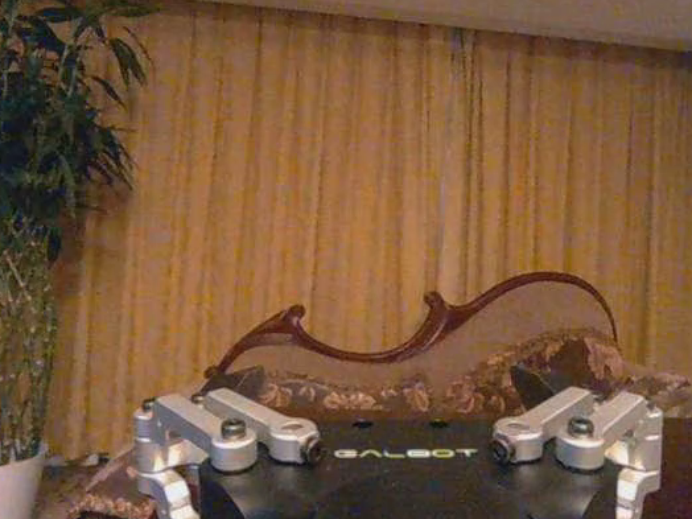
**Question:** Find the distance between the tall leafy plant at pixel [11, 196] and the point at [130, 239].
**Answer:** ~74.3 centimetres

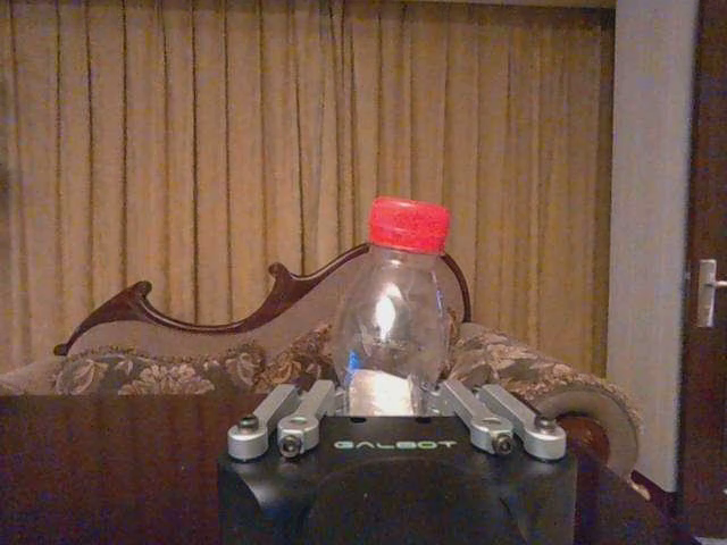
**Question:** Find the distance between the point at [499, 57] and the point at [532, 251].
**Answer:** ~107.8 centimetres

